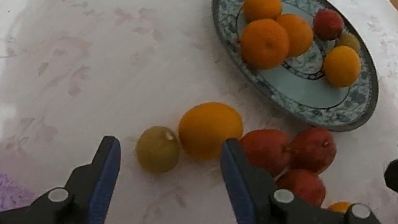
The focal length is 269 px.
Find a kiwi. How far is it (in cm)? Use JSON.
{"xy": [157, 149], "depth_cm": 13.0}
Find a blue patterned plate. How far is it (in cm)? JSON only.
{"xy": [304, 118], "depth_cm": 16.3}
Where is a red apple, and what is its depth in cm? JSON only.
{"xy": [328, 23], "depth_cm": 21.8}
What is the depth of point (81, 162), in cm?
13.7
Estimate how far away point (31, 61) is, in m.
0.17
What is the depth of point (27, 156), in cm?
13.1
